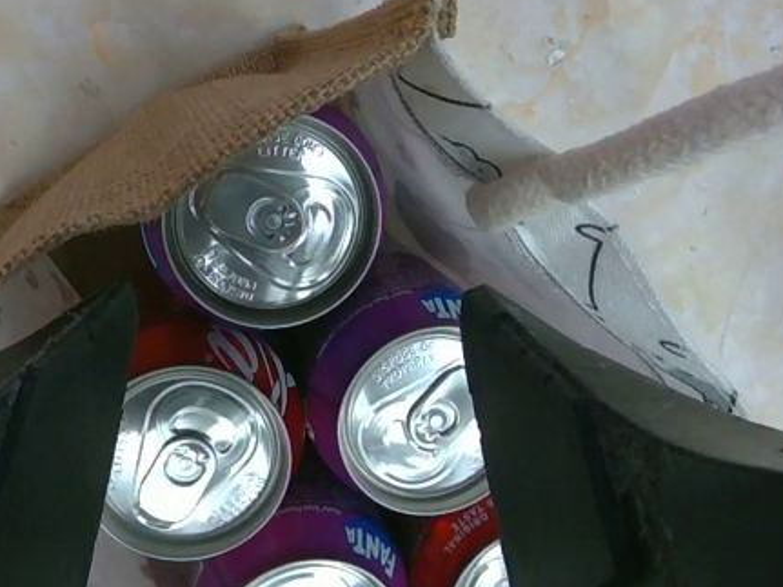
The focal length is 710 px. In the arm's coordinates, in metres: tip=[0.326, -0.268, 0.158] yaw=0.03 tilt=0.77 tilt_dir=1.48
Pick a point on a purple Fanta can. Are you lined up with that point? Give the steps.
Purple Fanta can: pixel (318, 575)
Spot straight below the gripper: (287, 278)
Error right in the image ≈ 0.009 m
Error up in the image ≈ -0.083 m
Image right, in the arm's axes = (cos(yaw), sin(yaw)) = (cos(0.03), sin(0.03)) = (1.000, 0.030)
Image up, in the arm's axes = (-sin(yaw), cos(yaw)) = (-0.030, 1.000)
Move = error right × image right + error up × image up = 0.009 × (1.000, 0.030) + (-0.083) × (-0.030, 1.000) = (0.011, -0.083) m
New position = tip + move = (0.326, -0.268) + (0.011, -0.083) = (0.337, -0.351) m
Length of the move = √(0.011² + (-0.083)²) = 0.084 m
Lined up (within 0.02 m)? 0.084 ≥ 0.02, so no
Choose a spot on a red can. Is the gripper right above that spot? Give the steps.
Red can: pixel (178, 340)
Spot straight below the gripper: (287, 278)
Error right in the image ≈ -0.028 m
Error up in the image ≈ -0.018 m
Image right, in the arm's axes = (cos(yaw), sin(yaw)) = (cos(0.03), sin(0.03)) = (1.000, 0.030)
Image up, in the arm's axes = (-sin(yaw), cos(yaw)) = (-0.030, 1.000)
Move = error right × image right + error up × image up = -0.028 × (1.000, 0.030) + (-0.018) × (-0.030, 1.000) = (-0.027, -0.019) m
New position = tip + move = (0.326, -0.268) + (-0.027, -0.019) = (0.299, -0.287) m
Length of the move = √((-0.027)² + (-0.019)²) = 0.033 m
Lined up (within 0.02 m)? 0.033 ≥ 0.02, so no
